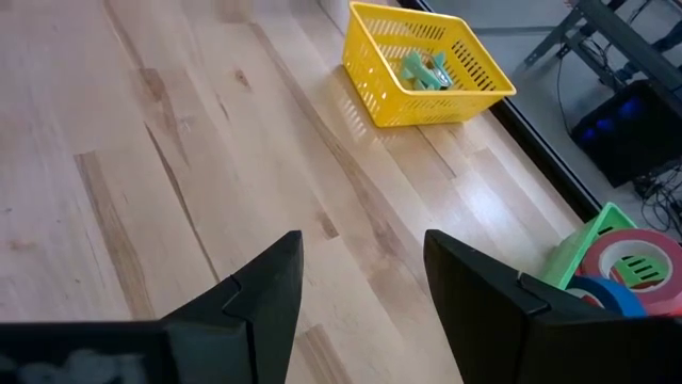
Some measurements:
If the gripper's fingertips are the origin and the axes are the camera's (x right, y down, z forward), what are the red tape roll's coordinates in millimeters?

[220, 22, 162]

